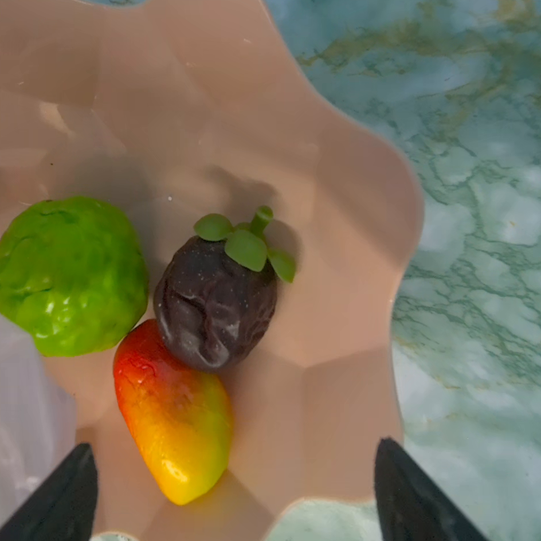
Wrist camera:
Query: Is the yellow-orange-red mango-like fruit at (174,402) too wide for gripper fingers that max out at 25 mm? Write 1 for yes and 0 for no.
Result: 1
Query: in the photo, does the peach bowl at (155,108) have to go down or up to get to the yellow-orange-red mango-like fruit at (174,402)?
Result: down
